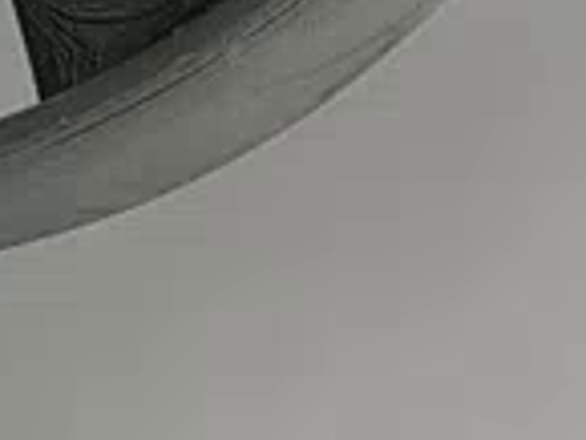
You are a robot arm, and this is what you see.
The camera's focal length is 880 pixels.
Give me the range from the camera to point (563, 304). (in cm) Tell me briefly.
In camera coordinates, point (563, 304) has a depth of 36.3 centimeters.

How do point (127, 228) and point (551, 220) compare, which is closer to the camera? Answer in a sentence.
Of point (551, 220) and point (127, 228), the one nearer the lens is point (551, 220).

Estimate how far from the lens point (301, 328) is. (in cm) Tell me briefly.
Point (301, 328) lies at roughly 39.5 centimeters from the camera.

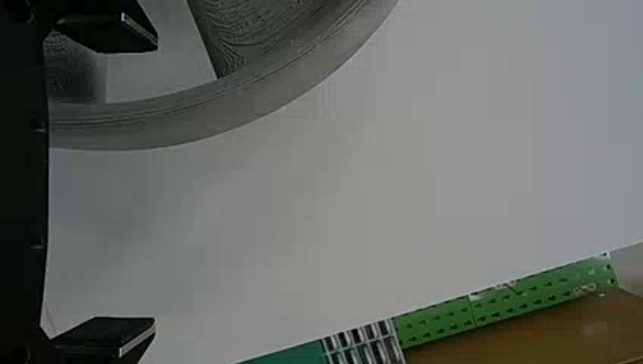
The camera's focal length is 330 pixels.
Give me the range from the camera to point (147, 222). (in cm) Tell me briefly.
In camera coordinates, point (147, 222) has a depth of 23.0 centimeters.

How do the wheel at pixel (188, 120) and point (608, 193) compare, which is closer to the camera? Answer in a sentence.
Of point (608, 193) and the wheel at pixel (188, 120), the one nearer the lens is the wheel at pixel (188, 120).

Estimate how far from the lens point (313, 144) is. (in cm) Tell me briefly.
Point (313, 144) lies at roughly 22.1 centimeters from the camera.

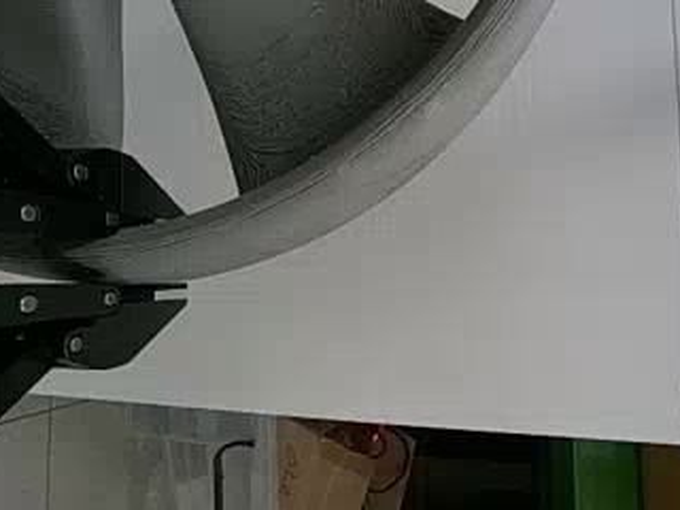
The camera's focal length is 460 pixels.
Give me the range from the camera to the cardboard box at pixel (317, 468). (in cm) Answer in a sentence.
In camera coordinates, the cardboard box at pixel (317, 468) has a depth of 73.9 centimeters.

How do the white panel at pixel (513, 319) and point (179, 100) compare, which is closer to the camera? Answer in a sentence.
Of point (179, 100) and the white panel at pixel (513, 319), the one nearer the lens is the white panel at pixel (513, 319).

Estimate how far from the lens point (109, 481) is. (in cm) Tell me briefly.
Point (109, 481) lies at roughly 80.1 centimeters from the camera.

